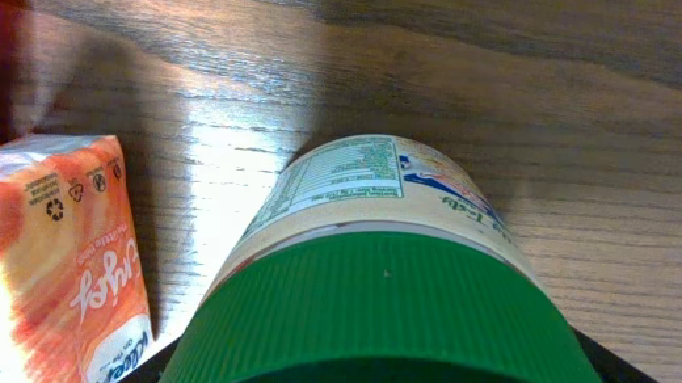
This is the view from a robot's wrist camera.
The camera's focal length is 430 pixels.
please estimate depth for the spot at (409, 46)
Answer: About 10.8 centimeters
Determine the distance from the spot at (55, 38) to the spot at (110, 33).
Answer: About 1.5 centimeters
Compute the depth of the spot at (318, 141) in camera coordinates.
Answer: About 11.8 centimeters
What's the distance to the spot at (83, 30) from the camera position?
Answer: About 11.2 centimeters
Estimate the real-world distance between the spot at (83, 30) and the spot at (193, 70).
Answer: About 2.9 centimeters
